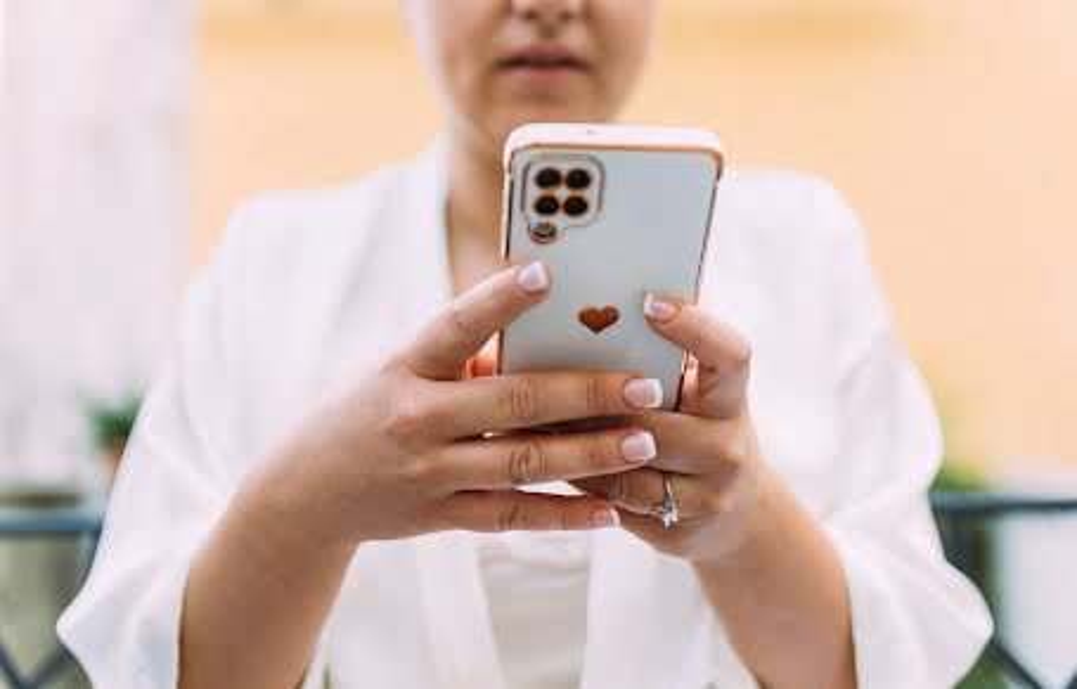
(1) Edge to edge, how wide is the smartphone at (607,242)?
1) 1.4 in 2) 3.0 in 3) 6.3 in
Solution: 2)
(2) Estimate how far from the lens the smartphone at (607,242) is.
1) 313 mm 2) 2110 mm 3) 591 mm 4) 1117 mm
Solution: 3)
